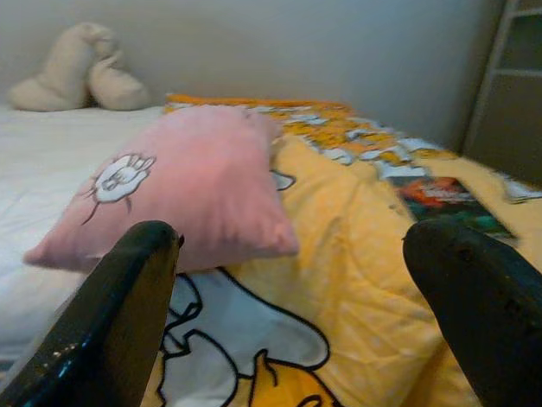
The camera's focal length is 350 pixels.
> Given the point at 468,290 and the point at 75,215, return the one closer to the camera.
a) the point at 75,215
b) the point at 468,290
b) the point at 468,290
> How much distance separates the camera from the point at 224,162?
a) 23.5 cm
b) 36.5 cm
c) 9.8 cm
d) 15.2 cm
b) 36.5 cm
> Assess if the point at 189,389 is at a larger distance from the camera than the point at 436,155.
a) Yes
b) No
b) No
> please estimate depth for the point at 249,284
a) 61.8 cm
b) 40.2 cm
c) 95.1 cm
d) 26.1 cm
b) 40.2 cm
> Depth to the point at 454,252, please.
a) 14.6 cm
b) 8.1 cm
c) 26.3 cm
b) 8.1 cm
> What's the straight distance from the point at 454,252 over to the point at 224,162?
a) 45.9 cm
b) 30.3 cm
b) 30.3 cm
